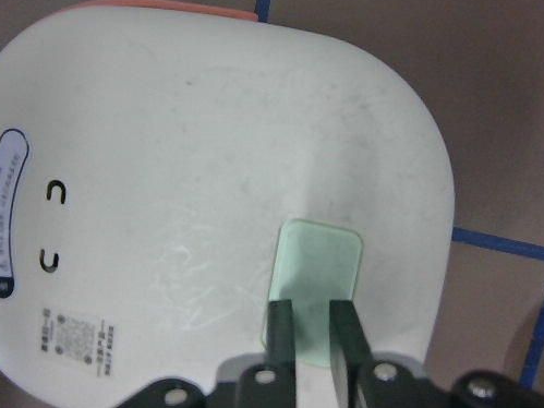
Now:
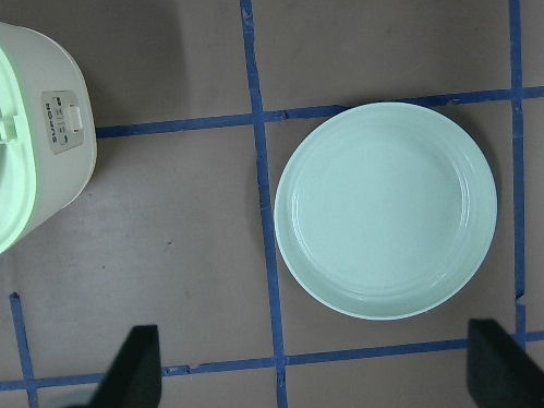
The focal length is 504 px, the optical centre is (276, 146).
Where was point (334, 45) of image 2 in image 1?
out of view
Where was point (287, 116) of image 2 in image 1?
out of view
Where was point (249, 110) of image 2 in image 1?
out of view
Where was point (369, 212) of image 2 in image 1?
out of view
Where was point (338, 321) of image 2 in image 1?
out of view
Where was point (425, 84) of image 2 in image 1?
out of view
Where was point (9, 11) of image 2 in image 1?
hidden
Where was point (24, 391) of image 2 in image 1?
out of view
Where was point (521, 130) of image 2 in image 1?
out of view
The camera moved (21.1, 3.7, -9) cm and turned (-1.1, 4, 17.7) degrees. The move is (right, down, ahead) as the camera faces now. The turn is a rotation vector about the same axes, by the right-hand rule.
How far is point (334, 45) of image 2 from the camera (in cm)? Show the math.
In image 1: out of view, so can't triangulate
Depth by eye ≈ 45.6 cm
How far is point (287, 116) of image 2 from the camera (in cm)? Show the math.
In image 1: out of view, so can't triangulate
Depth by eye ≈ 46.5 cm
